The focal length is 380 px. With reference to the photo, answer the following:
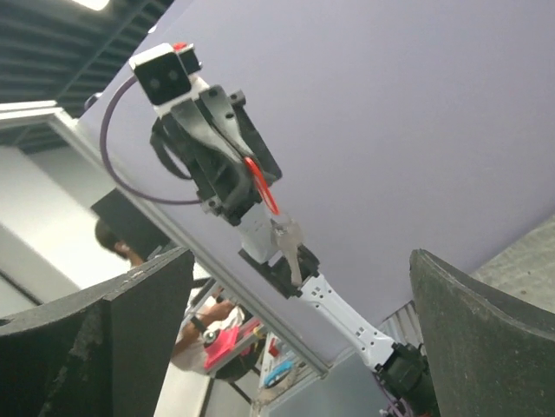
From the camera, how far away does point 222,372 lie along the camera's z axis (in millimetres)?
1644

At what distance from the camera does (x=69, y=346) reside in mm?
78

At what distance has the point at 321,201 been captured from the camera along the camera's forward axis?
890 millimetres

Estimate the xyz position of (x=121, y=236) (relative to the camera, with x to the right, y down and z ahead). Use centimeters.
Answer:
(-41.1, 7.5, 104.5)

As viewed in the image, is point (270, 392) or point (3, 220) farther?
point (3, 220)

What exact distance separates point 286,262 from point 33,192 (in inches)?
141.17

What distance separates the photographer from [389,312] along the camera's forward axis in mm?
968

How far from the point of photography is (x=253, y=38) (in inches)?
31.31

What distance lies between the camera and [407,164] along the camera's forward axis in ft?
2.776

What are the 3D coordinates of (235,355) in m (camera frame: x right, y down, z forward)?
(-0.167, 0.598, 1.553)

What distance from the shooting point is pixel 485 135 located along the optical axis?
81.0 cm

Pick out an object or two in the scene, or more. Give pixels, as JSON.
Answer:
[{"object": "keyring", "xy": [259, 184]}]

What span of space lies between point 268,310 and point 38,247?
284.9 cm

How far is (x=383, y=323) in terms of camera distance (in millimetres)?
976

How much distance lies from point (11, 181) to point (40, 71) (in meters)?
0.970

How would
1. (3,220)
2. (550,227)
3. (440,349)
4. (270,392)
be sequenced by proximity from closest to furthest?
1. (440,349)
2. (550,227)
3. (270,392)
4. (3,220)

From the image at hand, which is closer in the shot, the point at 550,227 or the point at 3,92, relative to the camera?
the point at 550,227

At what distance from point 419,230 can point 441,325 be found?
2.760ft
